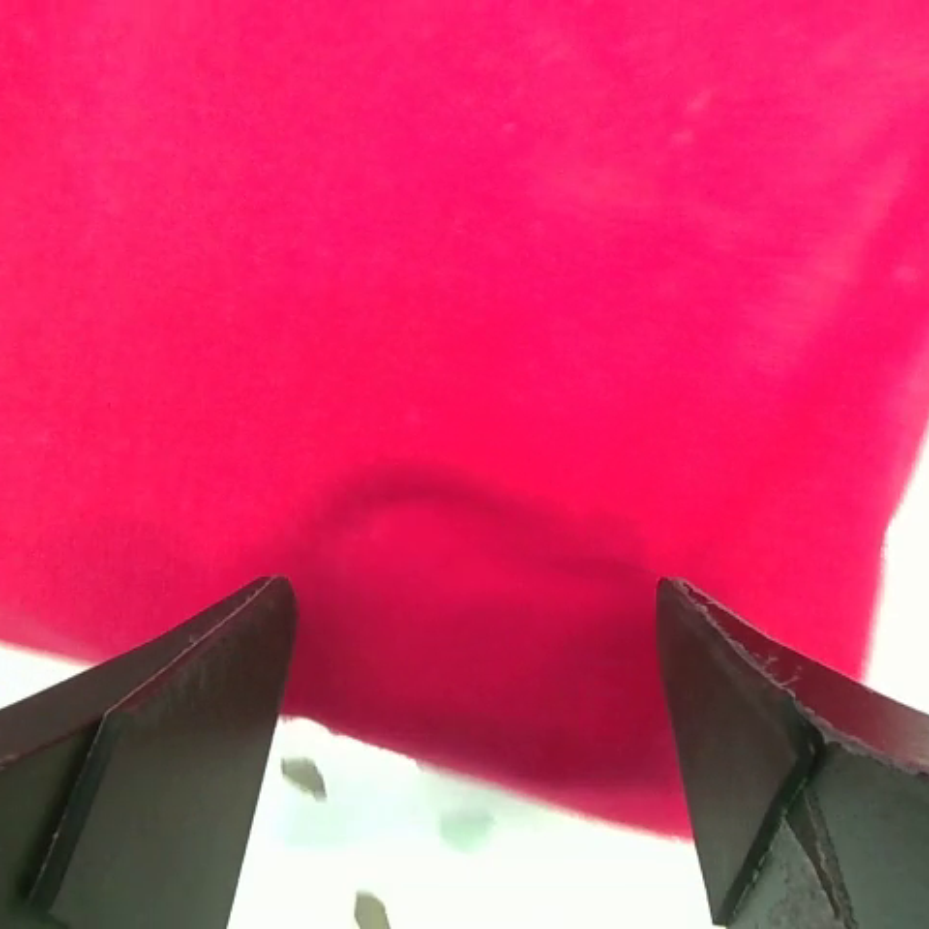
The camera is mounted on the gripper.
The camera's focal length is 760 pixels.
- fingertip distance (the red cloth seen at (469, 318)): 6.0 cm
